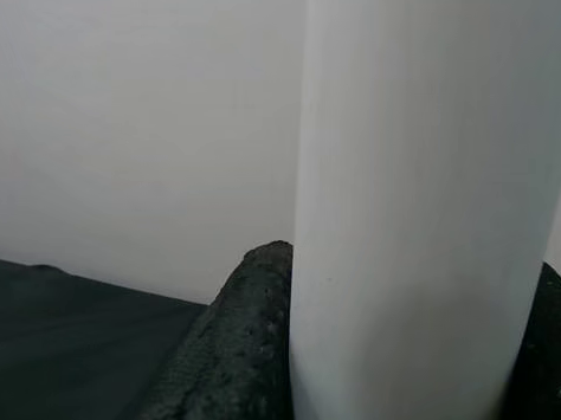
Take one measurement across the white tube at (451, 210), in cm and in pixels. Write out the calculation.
Real span ≈ 3.2 cm
Edges: (298, 201), (552, 216)
Span in the image = √((552 − 298)² + (216 − 201)²) = 254 px
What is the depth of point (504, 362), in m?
0.063
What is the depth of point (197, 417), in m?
0.053
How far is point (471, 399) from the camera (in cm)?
6.2
